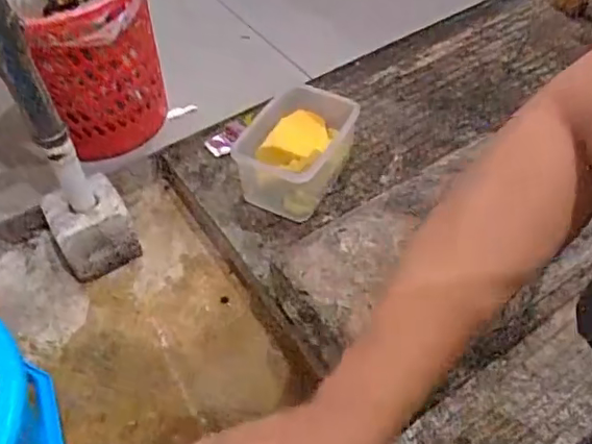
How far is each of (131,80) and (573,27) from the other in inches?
32.36

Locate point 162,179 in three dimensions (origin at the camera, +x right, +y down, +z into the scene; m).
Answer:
(-0.217, -0.068, 0.955)

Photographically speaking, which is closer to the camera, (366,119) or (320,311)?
(320,311)

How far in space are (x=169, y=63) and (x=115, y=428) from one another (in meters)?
1.163

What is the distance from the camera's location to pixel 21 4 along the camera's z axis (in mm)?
754

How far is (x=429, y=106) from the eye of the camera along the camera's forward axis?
0.963m

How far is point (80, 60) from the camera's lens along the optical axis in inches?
31.72

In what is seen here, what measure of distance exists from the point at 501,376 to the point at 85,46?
2.209 ft

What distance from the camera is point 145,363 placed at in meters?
0.791

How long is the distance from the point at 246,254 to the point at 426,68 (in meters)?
0.502

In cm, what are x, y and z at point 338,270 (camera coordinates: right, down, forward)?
(4.6, 5.3, 63.9)

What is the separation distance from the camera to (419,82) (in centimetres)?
100.8

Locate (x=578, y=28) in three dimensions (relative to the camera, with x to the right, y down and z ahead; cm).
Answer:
(54.6, -37.3, 110.9)

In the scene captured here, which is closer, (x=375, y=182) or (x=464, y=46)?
(x=375, y=182)

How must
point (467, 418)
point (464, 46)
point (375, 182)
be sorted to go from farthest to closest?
point (464, 46) > point (375, 182) > point (467, 418)

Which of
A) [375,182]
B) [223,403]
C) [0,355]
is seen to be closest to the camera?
[0,355]

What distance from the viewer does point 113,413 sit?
73.8 cm

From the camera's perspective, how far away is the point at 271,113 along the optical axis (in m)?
0.868

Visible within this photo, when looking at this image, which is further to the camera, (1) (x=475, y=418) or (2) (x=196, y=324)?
(2) (x=196, y=324)

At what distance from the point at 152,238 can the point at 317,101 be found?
0.325 meters

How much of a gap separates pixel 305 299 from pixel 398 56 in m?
0.605

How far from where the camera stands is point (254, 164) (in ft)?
2.569

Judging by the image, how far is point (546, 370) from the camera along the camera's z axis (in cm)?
65.7
